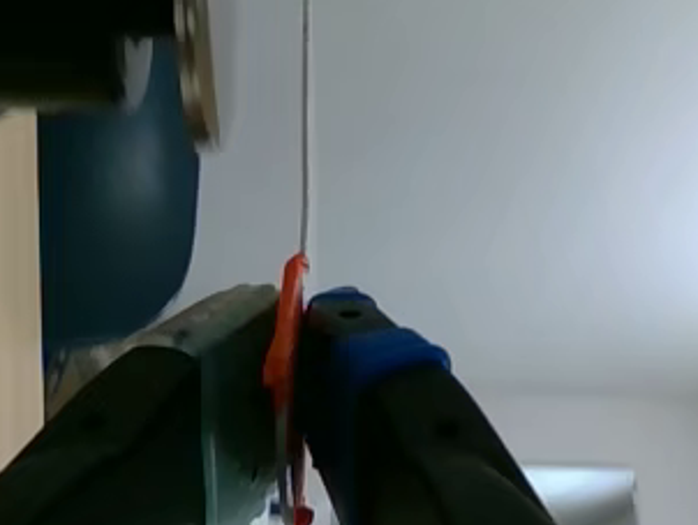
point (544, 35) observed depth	1.3 m.
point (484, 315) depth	2.1 m.
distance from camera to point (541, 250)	1.8 m.
